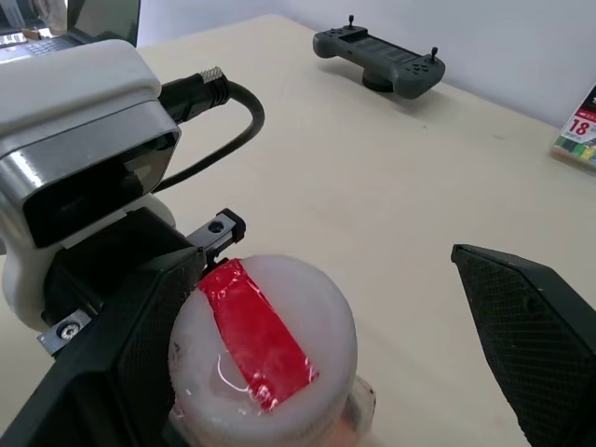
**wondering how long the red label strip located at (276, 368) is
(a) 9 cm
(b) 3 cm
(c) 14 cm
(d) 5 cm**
(b) 3 cm

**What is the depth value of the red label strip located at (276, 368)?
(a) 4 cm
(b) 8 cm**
(b) 8 cm

